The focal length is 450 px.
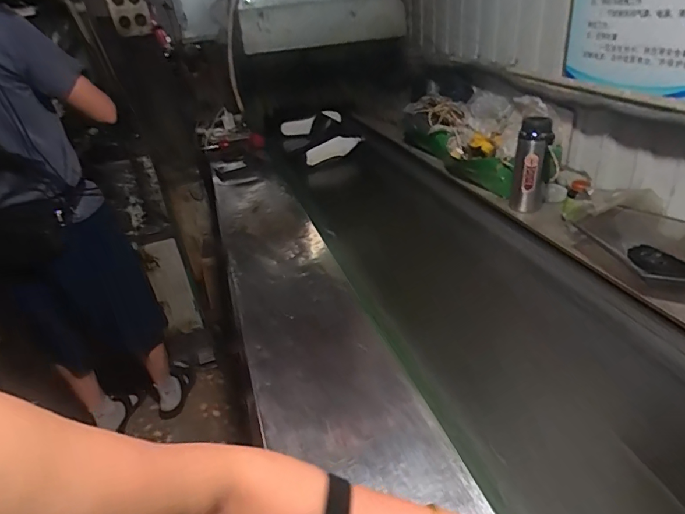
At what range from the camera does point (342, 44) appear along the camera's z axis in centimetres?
177.1

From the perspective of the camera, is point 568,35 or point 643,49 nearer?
point 643,49

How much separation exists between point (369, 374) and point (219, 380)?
128.9cm

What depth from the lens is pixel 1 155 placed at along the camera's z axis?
1008 millimetres

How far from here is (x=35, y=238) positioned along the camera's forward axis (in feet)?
3.708

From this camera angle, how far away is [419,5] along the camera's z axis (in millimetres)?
1862

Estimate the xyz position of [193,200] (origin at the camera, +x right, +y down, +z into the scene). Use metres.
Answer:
(-0.661, -0.250, 1.986)

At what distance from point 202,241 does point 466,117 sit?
4.206ft

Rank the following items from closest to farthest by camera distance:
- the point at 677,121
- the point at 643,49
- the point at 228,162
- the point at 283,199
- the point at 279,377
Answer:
1. the point at 279,377
2. the point at 677,121
3. the point at 643,49
4. the point at 283,199
5. the point at 228,162

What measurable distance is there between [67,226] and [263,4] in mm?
992

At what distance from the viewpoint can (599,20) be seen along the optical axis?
103.0 centimetres

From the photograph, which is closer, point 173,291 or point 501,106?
point 501,106

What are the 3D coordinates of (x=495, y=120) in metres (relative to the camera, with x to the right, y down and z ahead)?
(0.466, -0.414, 1.361)

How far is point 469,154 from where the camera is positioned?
133.6cm

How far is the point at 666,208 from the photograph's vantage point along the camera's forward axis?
38.11 inches

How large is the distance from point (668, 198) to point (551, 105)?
1.268ft

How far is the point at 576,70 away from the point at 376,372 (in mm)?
944

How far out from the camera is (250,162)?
1.575 meters

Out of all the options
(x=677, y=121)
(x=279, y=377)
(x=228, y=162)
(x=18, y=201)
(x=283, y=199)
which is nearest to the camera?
(x=279, y=377)

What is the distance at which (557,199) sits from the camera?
1163 mm

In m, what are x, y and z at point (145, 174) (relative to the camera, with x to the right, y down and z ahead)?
(-0.746, -0.313, 1.696)

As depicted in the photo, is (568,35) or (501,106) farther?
(501,106)

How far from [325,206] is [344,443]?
1.408 m
